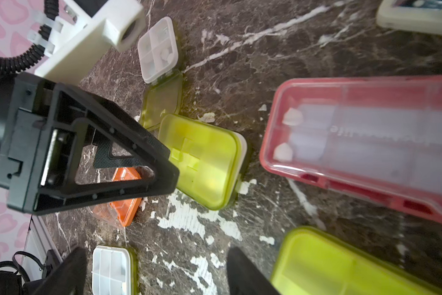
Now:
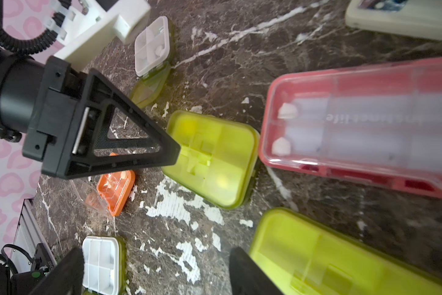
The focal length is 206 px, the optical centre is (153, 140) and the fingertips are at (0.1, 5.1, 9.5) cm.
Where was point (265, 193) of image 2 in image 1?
[288, 209]
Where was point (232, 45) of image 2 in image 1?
[246, 48]
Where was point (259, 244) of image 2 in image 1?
[283, 266]
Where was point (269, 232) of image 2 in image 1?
[294, 253]
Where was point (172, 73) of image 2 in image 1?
[182, 78]
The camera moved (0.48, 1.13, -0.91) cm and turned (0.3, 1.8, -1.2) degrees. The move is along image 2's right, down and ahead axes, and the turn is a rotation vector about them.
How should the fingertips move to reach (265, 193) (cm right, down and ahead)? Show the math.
Match in image 1: (288, 209)
Lens distortion: small, but non-square pixels can throw off triangulation
Estimated depth ≈ 17.3 cm
Right of the camera ≈ 9.4 cm
Down from the camera ≈ 4.1 cm
Offset = (right, down, depth) - fingertips = (9.4, 4.1, 17.3) - (0.1, 5.1, 9.5) = (9.3, -1.0, 7.8) cm
Between the fingers? no
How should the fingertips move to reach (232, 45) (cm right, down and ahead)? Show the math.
Match in image 1: (246, 48)
Lens distortion: small
Without the rotation = (246, 48) rotated by (-0.3, -1.8, 1.2) degrees = (240, 52)
Shift in x = 240 - 232 = 8 px, too small to triangulate
Estimated depth ≈ 22.1 cm
Right of the camera ≈ 8.4 cm
Down from the camera ≈ -9.6 cm
Offset = (right, down, depth) - fingertips = (8.4, -9.6, 22.1) - (0.1, 5.1, 9.5) = (8.3, -14.7, 12.6) cm
Between the fingers? no
